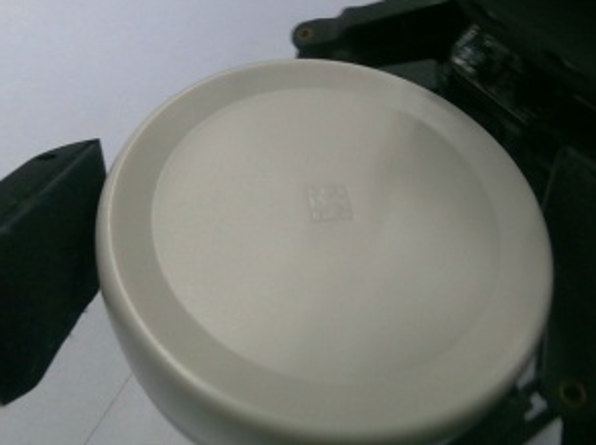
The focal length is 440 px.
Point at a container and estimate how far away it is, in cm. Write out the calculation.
Position in the image: (326, 252)
Edges: (98, 251), (550, 251)
Size in pixels = 550 - 98 = 452 px
True size ~ 7.4 cm
Depth = focal length * true size / size in pixels = 440 * 7.4 / 452 = 7.2 cm
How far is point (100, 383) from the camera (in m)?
0.207
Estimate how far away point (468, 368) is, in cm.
6.3
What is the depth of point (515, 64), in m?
0.111
